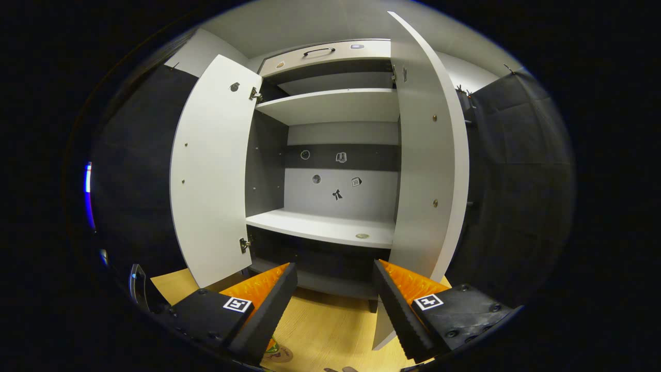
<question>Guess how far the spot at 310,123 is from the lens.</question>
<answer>~65.1 centimetres</answer>
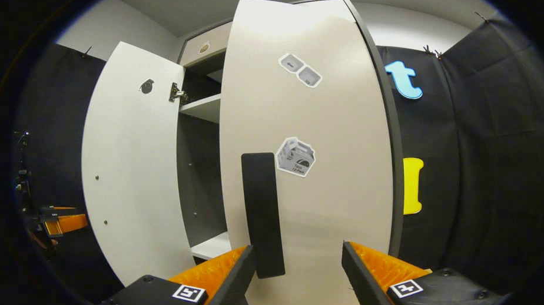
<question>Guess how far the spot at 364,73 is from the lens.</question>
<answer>~27.2 centimetres</answer>
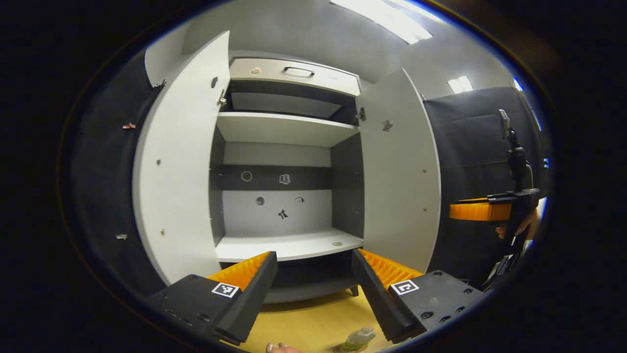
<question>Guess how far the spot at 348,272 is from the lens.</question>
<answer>~54.3 centimetres</answer>
